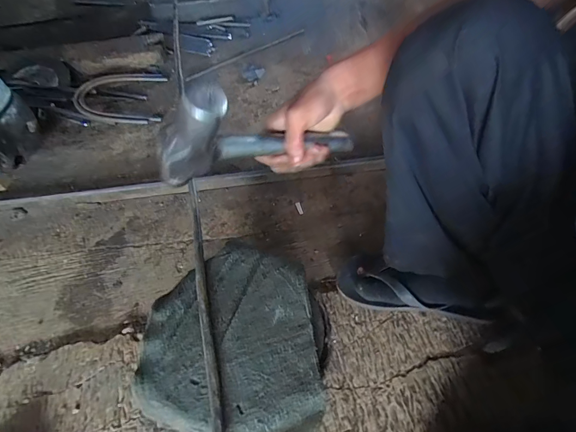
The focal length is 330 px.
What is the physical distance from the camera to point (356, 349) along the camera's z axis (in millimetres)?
544

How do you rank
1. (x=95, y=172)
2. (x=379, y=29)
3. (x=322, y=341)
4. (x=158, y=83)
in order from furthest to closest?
(x=379, y=29), (x=158, y=83), (x=95, y=172), (x=322, y=341)

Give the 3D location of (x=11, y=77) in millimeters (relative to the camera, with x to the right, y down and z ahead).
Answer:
(-898, -451, 1077)

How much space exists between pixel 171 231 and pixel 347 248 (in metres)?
0.370

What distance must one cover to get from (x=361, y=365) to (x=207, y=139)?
0.426 metres

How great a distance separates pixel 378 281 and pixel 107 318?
1.622 ft

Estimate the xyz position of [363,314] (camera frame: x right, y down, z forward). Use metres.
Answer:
(0.131, 0.171, 0.573)

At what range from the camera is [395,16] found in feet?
3.962

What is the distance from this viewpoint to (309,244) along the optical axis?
0.669 m

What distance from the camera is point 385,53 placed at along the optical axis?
1.298 ft

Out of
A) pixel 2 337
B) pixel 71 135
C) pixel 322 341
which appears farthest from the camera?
pixel 71 135

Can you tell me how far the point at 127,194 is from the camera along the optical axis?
771 millimetres

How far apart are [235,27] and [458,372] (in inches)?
50.80

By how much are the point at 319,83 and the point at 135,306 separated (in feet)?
1.680

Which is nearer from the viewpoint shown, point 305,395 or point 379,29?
point 305,395

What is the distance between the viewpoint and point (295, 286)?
399mm

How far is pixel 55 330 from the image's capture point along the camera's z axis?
1.994 feet

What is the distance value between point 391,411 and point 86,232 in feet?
2.255

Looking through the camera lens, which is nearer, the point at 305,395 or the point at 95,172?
the point at 305,395

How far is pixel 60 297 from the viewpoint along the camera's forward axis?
0.640 metres

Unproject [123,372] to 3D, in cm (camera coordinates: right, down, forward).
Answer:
(-27.0, 25.9, 54.7)

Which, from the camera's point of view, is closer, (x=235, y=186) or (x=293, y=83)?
(x=235, y=186)

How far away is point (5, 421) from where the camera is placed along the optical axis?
1.709ft
